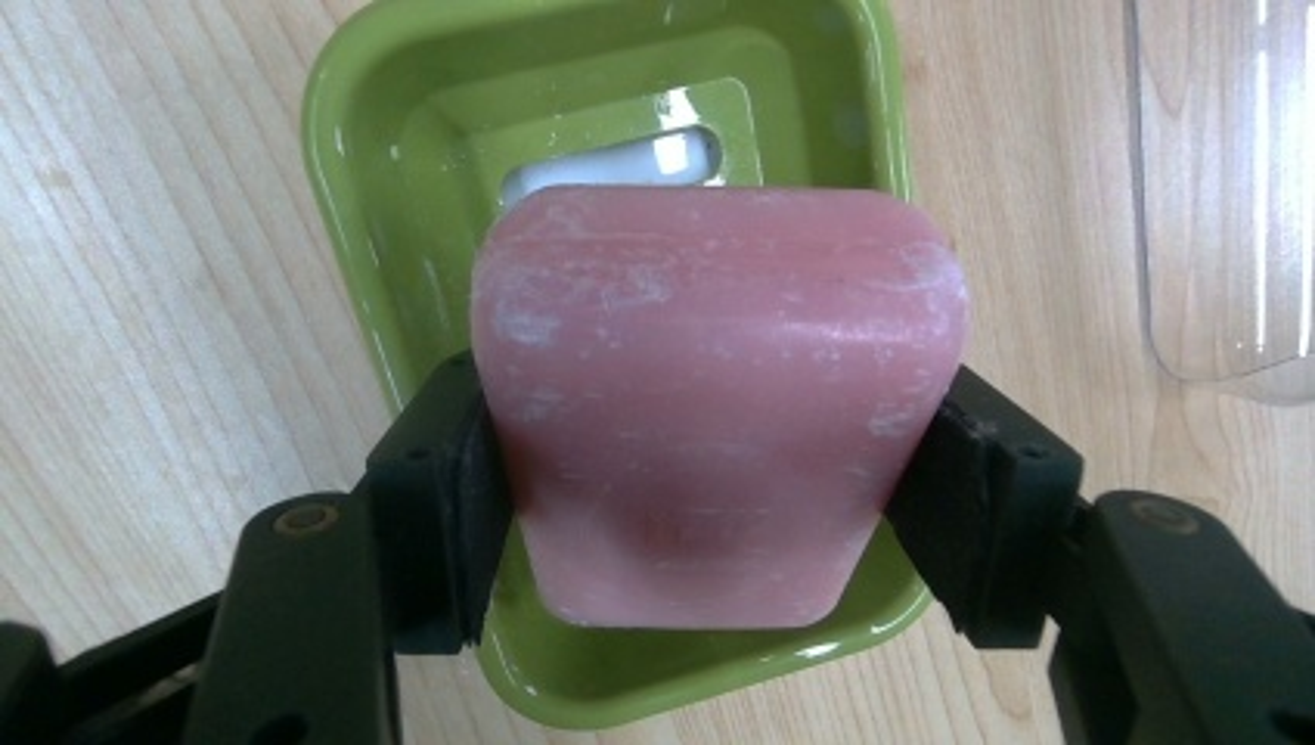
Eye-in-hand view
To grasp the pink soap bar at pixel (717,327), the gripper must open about 2 inches.
